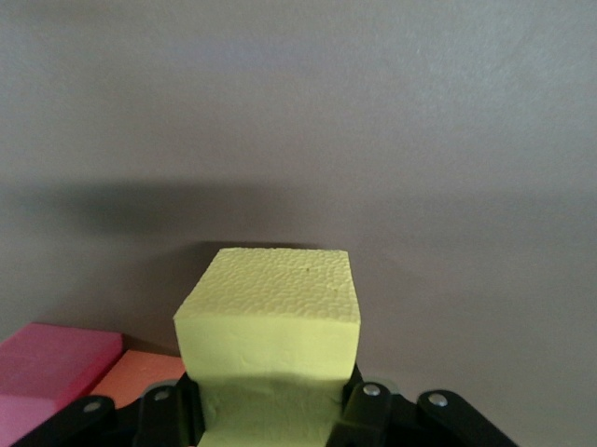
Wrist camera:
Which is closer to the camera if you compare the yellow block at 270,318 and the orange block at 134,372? The yellow block
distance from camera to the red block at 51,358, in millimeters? 194 millimeters
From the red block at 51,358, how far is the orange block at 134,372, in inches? 1.7 inches
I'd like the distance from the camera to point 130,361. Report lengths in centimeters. 21.8 centimeters
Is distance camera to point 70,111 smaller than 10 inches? Yes
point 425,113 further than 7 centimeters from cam Yes
